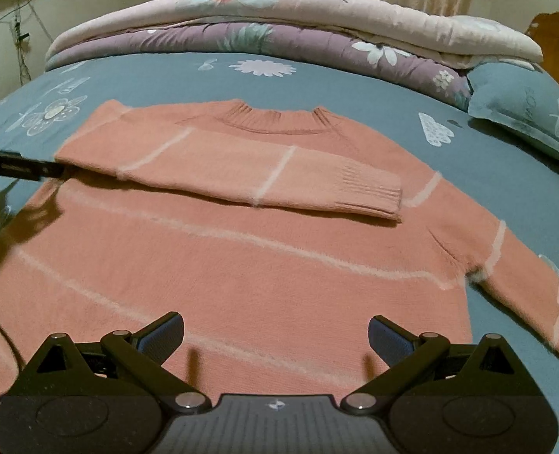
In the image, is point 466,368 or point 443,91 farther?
point 443,91

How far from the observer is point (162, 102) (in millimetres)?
422

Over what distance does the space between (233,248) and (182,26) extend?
0.834 meters

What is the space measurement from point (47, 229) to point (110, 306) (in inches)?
5.04

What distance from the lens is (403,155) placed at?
0.334m

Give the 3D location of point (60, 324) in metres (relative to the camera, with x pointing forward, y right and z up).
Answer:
(0.156, -0.158, -0.067)

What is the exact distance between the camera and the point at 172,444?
3.9cm

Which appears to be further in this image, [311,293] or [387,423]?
[311,293]

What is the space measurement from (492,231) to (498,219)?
3.3 cm

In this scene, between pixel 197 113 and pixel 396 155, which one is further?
pixel 197 113

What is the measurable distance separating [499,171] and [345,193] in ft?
1.129

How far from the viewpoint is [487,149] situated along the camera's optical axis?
431mm

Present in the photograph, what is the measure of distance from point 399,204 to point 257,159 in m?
0.145

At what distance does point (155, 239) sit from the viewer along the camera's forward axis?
21.9 cm

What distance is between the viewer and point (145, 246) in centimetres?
21.2

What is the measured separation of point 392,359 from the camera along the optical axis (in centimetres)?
10.1

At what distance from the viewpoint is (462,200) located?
292mm

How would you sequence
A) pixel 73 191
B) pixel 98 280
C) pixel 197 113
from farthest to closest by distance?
pixel 197 113 → pixel 73 191 → pixel 98 280

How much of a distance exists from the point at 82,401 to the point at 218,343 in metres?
0.125

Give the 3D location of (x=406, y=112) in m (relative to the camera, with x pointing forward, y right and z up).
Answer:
(0.476, 0.235, 0.218)

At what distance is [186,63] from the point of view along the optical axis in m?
0.609

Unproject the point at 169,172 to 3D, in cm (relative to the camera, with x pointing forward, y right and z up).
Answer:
(27.0, -10.9, 5.6)

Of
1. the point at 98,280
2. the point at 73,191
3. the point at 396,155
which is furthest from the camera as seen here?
the point at 396,155
